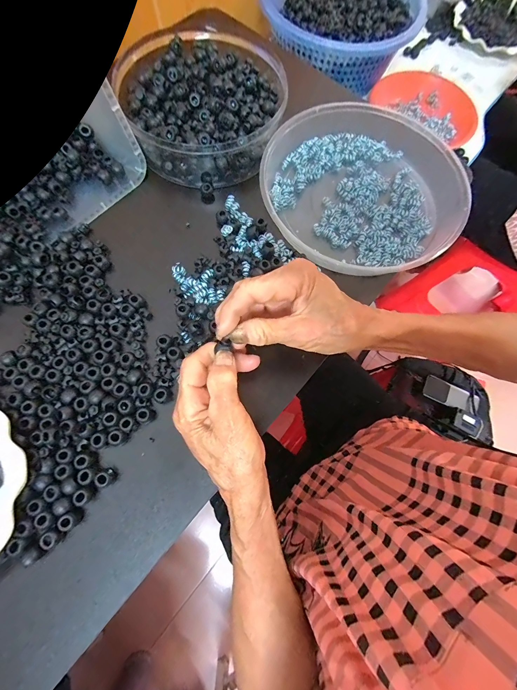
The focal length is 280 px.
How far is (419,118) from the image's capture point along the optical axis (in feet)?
1.742

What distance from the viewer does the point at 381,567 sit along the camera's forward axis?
20.2cm

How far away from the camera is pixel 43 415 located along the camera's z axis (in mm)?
253

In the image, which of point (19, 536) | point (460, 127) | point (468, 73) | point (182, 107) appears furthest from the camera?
point (468, 73)

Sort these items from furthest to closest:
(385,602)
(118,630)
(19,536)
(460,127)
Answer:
(118,630) > (460,127) > (19,536) > (385,602)

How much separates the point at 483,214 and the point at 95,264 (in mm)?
753

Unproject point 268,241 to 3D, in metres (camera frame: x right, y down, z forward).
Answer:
(0.011, -0.119, 0.322)

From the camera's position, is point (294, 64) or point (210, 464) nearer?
point (210, 464)

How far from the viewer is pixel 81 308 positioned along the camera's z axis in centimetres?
28.3

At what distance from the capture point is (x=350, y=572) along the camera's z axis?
21.8cm

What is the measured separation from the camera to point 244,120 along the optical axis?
325mm

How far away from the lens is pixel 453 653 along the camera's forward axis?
0.140 metres

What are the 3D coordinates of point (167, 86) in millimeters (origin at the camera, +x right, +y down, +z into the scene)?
(-112, -316, 342)

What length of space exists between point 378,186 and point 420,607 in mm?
401

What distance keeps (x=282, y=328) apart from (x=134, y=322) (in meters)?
0.163

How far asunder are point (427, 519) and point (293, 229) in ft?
1.035

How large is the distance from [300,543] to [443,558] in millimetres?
187

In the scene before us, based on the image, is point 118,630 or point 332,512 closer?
point 332,512

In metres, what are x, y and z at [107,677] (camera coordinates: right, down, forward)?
(-0.368, 0.812, 0.682)

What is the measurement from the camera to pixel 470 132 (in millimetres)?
528

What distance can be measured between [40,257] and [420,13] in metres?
0.707

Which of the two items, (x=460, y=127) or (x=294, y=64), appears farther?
(x=460, y=127)

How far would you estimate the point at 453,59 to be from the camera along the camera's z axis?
1.946 feet
